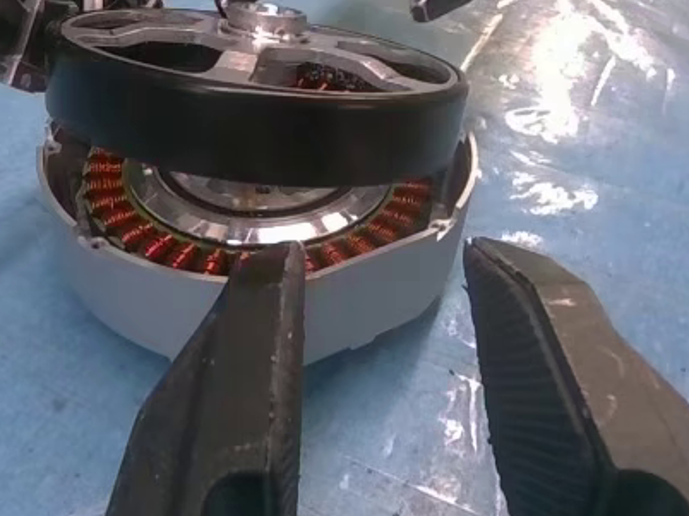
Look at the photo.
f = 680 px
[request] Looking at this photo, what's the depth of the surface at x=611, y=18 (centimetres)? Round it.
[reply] Approximately 29 cm.
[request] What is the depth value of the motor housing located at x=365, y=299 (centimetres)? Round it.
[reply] Approximately 13 cm.
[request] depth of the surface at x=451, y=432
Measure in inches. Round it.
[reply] Approximately 5 in.
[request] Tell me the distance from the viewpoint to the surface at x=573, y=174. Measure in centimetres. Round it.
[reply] Approximately 21 cm.
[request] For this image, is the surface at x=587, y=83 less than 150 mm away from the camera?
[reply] No.
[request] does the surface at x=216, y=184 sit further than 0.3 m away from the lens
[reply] No.
